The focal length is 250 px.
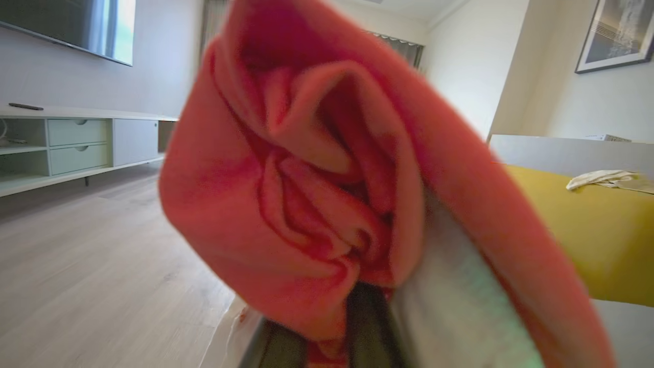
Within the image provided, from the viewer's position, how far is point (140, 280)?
92.9 centimetres

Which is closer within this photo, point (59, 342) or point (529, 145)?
point (59, 342)

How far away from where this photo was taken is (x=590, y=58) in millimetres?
1545

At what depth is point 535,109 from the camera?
1896mm

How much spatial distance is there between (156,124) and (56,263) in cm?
139.8

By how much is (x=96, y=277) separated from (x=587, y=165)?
2.13 meters

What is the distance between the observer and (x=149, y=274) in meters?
0.97

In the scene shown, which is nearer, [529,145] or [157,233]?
[157,233]

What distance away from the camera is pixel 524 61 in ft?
6.25

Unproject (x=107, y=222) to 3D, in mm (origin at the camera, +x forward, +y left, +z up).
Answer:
(1278, 1122, -196)

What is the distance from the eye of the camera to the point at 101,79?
1826 mm

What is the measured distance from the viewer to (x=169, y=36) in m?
2.51

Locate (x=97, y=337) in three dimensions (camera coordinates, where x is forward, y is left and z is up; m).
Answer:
(0.673, 0.633, -0.422)

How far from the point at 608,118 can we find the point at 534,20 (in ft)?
3.26

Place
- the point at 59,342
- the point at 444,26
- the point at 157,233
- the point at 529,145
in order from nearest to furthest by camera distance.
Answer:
the point at 59,342 → the point at 157,233 → the point at 529,145 → the point at 444,26

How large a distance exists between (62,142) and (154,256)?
844 mm

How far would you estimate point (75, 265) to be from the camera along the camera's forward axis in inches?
36.72

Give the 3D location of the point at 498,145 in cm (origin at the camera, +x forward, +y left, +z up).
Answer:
(176.2, -120.5, 26.8)

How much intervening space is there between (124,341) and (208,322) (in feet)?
0.72

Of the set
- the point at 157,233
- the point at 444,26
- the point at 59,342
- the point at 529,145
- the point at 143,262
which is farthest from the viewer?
the point at 444,26

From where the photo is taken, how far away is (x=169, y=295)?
0.89 m

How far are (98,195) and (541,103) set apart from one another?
3138 mm
